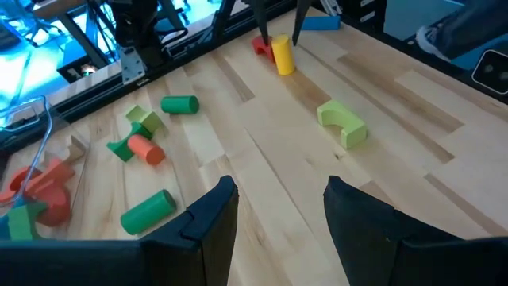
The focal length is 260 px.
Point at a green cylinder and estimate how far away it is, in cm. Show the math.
Location: (145, 214)
Edge pixels: (141, 202), (154, 223)
Apparent size = sqrt((154 - 141)^2 + (223 - 202)^2) = 25 px
Physical size ≈ 3.1 cm
Depth = focal length * physical size / apparent size = 260 * 3.1 / 25 = 32.2 cm
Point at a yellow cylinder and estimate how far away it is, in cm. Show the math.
Location: (281, 44)
Edge pixels: (279, 35), (287, 74)
Apparent size = sqrt((287 - 279)^2 + (74 - 35)^2) = 40 px
Physical size ≈ 6.5 cm
Depth = focal length * physical size / apparent size = 260 * 6.5 / 40 = 42.2 cm
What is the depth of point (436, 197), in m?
0.257
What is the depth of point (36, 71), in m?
2.870
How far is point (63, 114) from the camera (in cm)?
53.8
